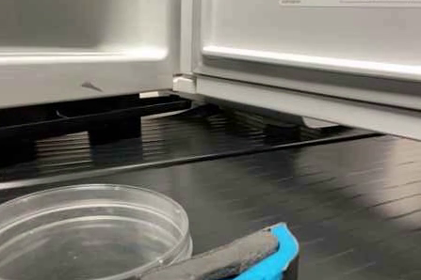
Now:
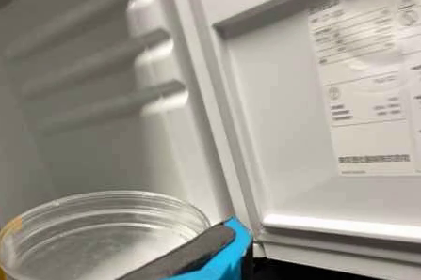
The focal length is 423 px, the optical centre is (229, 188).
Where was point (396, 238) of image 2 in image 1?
[306, 65]
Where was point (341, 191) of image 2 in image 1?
[276, 20]
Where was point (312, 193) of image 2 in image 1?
[252, 22]
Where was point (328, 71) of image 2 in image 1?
out of view
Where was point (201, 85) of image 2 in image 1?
out of view
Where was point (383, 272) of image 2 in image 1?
[288, 103]
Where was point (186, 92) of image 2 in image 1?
out of view
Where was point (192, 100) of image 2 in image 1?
out of view
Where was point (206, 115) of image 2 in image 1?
out of view
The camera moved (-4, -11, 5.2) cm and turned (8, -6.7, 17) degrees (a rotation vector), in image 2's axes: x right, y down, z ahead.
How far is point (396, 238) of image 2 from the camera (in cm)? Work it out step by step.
In image 1: (306, 65)
Lens distortion: small
With the camera's turn undone = (306, 65) rotated by (-8, 6.7, -17) degrees = (323, 100)
Parallax in y = 100 - 238 = -138 px
Pixels from centre = 100 - 188 = -88 px
Depth = (focal length × move down - pixels from centre × move ahead) / parallax = (423 × (-11) - (-88) × 5.2) / (-138) = (-4653 - (-457.6)) / (-138) = -4195.4 / (-138) = 30.4 cm
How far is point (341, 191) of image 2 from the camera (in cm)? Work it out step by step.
In image 1: (276, 20)
Lens distortion: small
With the camera's turn undone = (276, 20) rotated by (-8, 6.7, -17) degrees = (281, 70)
Parallax in y = 70 - 191 = -121 px
Pixels from centre = 70 - 188 = -118 px
Depth = (focal length × move down - pixels from centre × move ahead) / parallax = (423 × (-11) - (-118) × 5.2) / (-121) = (-4653 - (-613.6)) / (-121) = -4039.4 / (-121) = 33.4 cm
